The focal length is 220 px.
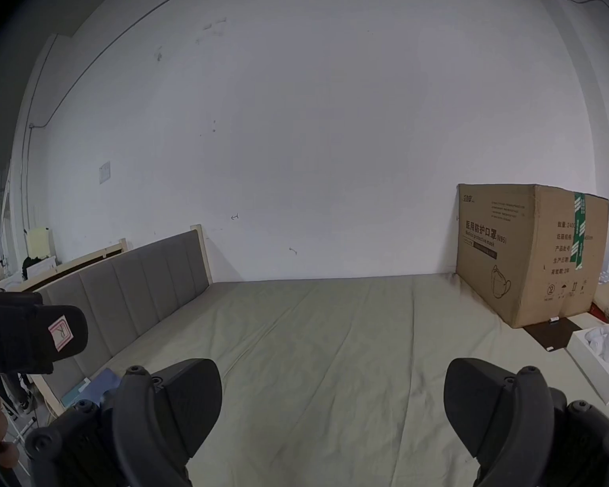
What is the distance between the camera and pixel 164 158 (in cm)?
130.9

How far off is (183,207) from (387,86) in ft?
4.601

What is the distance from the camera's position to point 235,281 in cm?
138.6

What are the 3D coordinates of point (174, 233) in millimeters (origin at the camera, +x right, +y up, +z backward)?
(-903, 83, -1410)

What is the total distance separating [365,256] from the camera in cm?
117.2

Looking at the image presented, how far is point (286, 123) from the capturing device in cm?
110.8

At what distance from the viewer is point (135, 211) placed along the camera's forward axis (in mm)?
1451

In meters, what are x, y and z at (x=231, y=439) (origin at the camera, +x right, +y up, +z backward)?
(-0.172, -0.409, -0.342)

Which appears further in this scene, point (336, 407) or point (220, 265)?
point (220, 265)

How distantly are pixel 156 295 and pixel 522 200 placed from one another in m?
1.525

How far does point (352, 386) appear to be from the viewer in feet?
1.536

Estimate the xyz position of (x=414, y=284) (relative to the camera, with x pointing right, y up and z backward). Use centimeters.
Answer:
(54.0, -19.7, -100.0)

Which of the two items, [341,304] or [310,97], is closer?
[341,304]

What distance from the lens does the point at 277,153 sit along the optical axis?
1.156 m

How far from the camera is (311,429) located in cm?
36.4

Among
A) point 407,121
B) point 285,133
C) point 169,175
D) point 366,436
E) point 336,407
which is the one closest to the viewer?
point 366,436

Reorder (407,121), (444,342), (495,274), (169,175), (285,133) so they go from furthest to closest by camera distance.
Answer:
(169,175) → (285,133) → (407,121) → (495,274) → (444,342)

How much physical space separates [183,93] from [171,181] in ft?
2.033

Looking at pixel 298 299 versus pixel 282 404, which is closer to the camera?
pixel 282 404

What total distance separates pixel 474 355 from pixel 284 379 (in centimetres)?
54.3

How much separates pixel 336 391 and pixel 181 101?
1.776 metres

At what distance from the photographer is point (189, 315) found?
95.1cm

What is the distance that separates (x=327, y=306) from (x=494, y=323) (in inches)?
26.30
